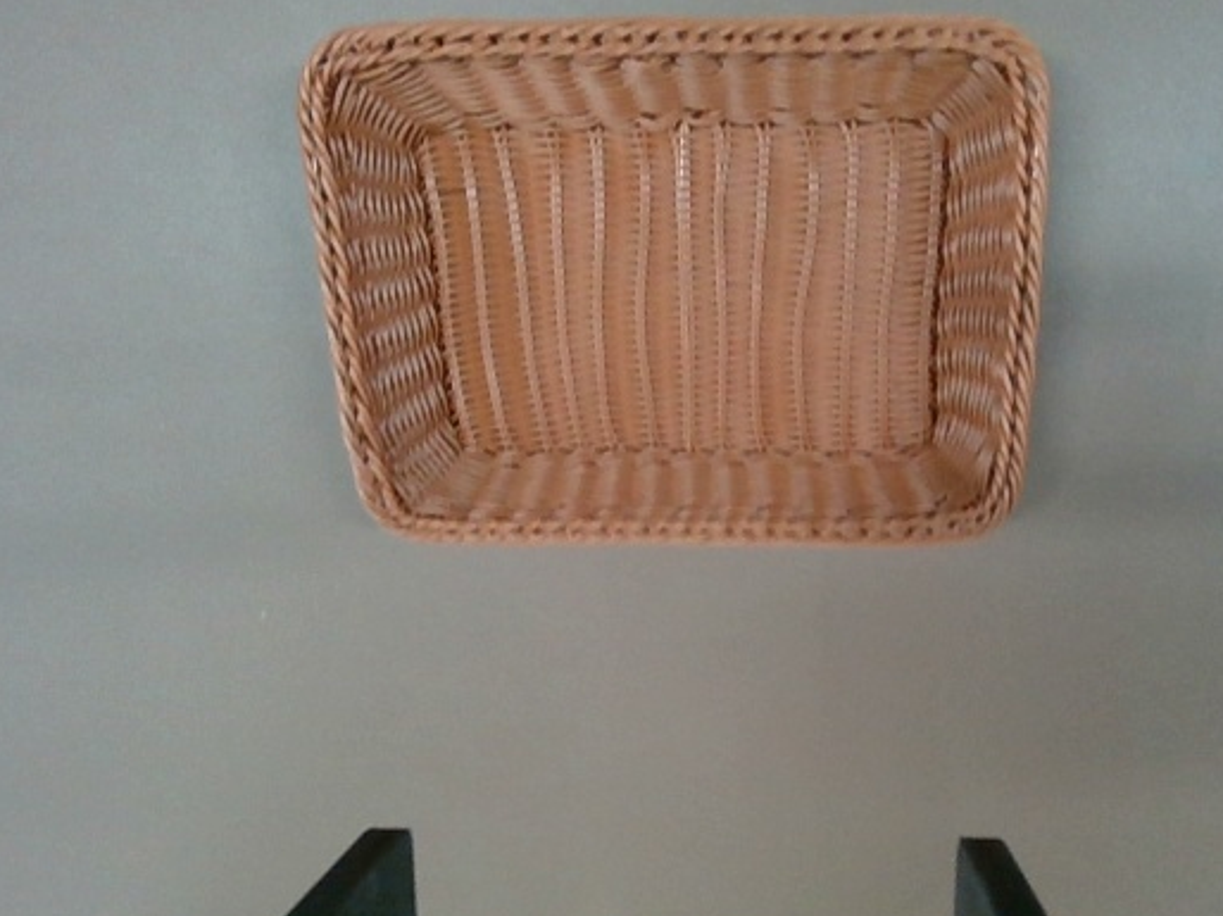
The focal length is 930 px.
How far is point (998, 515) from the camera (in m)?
0.47
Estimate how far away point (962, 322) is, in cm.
48.2
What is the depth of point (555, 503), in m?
0.50
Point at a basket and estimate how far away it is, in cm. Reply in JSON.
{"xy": [679, 277], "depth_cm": 49.3}
